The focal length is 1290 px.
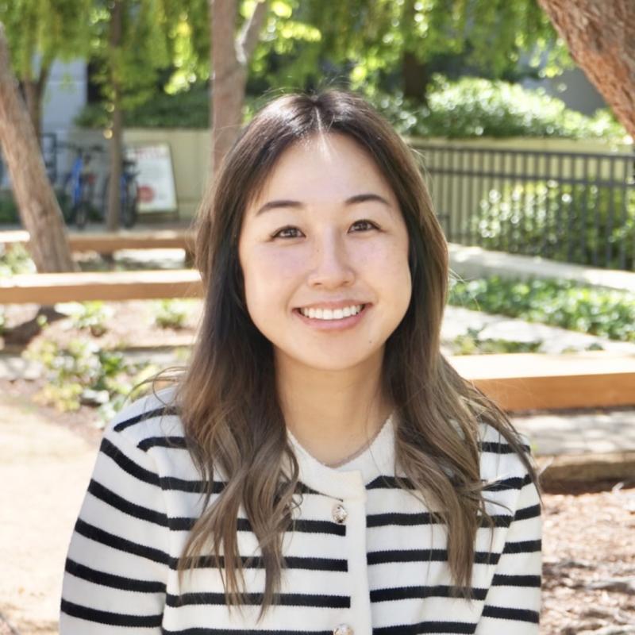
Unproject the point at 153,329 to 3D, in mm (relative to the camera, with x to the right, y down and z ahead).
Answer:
(-1202, 90, 9461)

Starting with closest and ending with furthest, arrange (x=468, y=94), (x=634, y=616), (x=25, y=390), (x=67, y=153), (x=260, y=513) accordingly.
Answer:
1. (x=260, y=513)
2. (x=634, y=616)
3. (x=25, y=390)
4. (x=468, y=94)
5. (x=67, y=153)

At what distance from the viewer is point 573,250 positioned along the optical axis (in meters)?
13.0

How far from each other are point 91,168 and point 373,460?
19.4 metres

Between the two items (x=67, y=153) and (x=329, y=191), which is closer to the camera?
(x=329, y=191)

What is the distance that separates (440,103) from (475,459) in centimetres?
1539

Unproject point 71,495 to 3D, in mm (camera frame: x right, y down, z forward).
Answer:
(-1034, 750, 5426)

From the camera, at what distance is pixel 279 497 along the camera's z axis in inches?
82.2

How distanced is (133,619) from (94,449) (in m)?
4.17

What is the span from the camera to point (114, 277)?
814 centimetres

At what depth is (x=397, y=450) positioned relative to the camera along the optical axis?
7.30 feet

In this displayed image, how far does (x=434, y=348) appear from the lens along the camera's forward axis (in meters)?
2.37

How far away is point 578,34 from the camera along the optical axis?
153 inches

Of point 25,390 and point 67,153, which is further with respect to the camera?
point 67,153

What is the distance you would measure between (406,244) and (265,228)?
0.81 feet

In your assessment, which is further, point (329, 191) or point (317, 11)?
point (317, 11)

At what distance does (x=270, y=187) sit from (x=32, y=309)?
785 cm

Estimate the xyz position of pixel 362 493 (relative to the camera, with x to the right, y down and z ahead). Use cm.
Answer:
(7, 29, 212)

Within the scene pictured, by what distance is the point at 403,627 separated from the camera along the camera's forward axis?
214cm

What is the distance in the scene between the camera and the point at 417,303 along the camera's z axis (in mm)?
2355

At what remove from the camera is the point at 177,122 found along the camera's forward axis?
2152 centimetres

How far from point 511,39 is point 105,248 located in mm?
5255

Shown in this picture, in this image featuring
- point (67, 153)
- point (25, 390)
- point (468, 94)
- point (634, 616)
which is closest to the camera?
point (634, 616)
